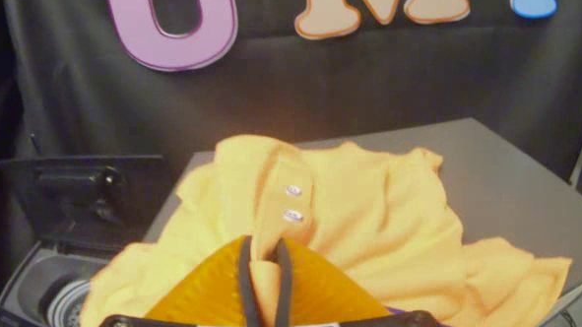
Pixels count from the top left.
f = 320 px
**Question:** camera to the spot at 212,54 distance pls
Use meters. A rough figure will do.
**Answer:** Somewhere near 0.54 meters.

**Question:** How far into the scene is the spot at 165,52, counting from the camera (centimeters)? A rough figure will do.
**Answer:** Looks like 54 centimeters.

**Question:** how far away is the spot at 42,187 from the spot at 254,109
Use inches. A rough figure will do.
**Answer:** 17 inches

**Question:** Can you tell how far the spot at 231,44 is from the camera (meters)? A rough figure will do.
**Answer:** The depth is 0.53 meters.

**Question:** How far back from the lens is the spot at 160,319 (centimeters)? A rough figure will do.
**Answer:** The depth is 8 centimeters.

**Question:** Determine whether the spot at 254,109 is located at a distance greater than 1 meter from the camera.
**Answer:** no

